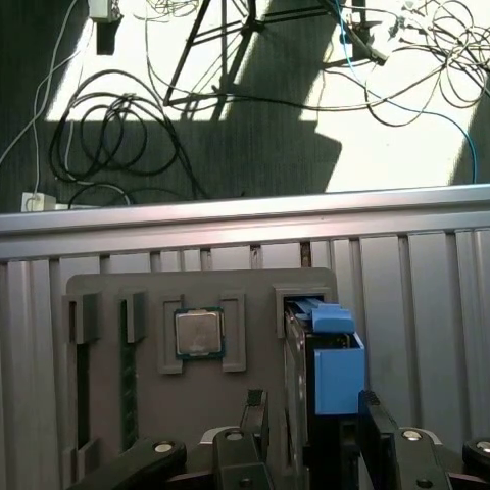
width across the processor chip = 3.4 cm.
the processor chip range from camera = 29.9 cm.
